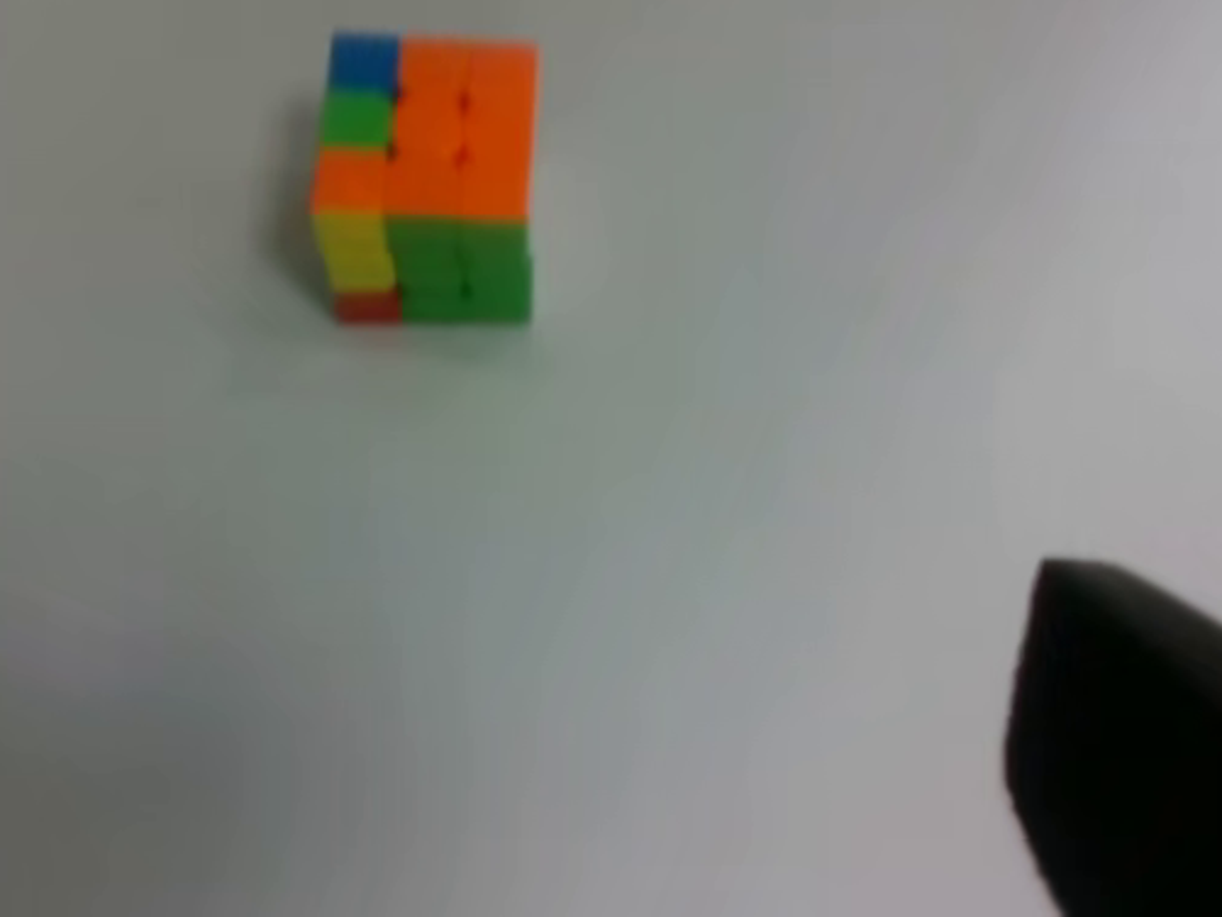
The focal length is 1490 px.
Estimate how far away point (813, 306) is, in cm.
41.0
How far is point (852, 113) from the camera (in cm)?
43.7
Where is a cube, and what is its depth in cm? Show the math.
Position in the image: (418, 203)
Opposite edges: (420, 320), (427, 37)
Apparent size = √((427 − 420)² + (320 − 37)²) = 283 px
Physical size ≈ 7.5 cm
Depth = focal length × physical size / apparent size = 1490 × 7.5 / 283 = 39.5 cm
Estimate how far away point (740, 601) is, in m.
0.37
